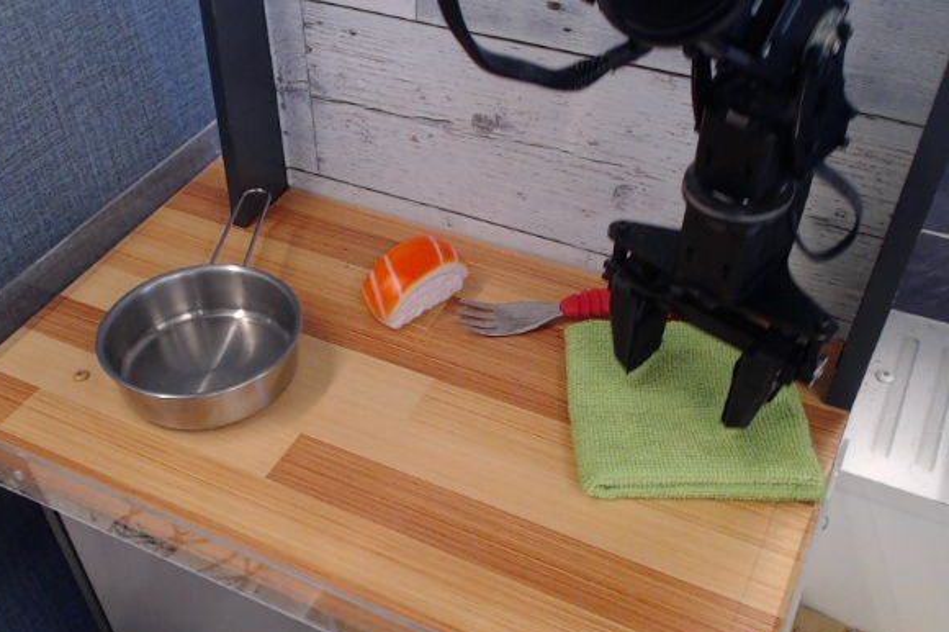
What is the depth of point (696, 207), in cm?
36.8
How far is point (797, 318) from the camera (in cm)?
38.6
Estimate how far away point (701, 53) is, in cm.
34.0
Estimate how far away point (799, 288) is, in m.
0.397
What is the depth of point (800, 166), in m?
0.347
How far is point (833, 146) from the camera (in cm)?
36.2
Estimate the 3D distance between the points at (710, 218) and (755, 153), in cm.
2.9
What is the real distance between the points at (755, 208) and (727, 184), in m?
0.013
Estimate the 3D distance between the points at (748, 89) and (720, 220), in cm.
4.6
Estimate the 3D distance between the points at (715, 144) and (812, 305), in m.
0.081
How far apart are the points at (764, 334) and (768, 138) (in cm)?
9.5
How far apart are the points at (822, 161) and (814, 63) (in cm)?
5.9
